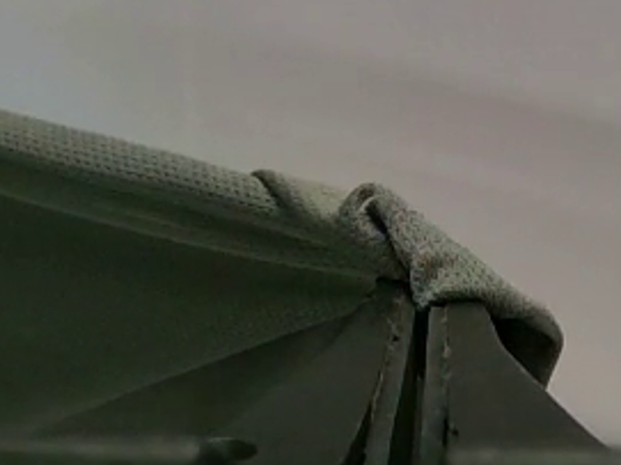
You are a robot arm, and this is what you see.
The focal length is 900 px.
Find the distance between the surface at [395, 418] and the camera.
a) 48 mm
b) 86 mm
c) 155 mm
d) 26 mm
b) 86 mm
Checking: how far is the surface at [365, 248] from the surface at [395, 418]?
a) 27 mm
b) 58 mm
b) 58 mm
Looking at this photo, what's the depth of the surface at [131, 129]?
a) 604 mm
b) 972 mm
b) 972 mm
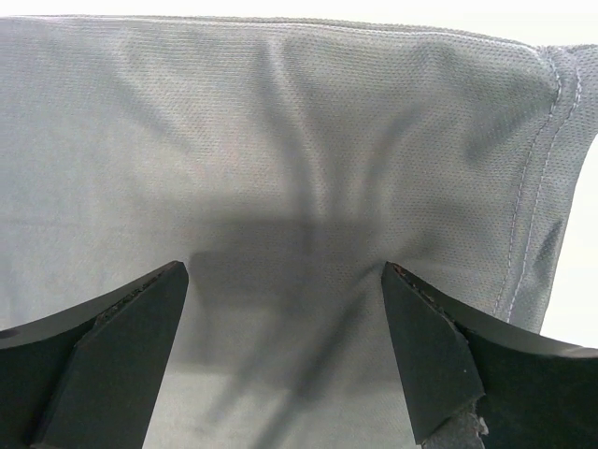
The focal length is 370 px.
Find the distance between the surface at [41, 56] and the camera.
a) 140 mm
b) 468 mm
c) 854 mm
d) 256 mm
a) 140 mm
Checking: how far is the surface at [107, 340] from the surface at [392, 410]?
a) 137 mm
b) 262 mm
a) 137 mm
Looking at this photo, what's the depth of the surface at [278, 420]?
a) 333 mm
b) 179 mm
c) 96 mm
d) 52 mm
b) 179 mm
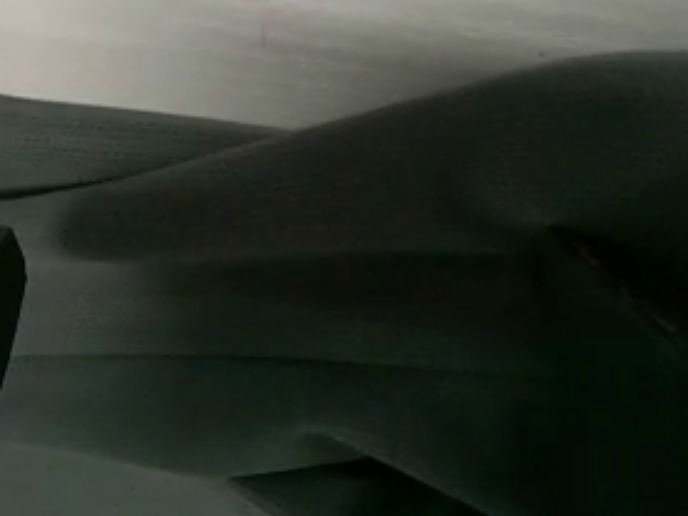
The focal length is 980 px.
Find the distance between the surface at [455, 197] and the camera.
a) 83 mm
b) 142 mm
b) 142 mm
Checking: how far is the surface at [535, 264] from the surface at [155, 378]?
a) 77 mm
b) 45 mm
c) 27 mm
a) 77 mm
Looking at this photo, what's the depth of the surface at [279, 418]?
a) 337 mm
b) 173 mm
b) 173 mm
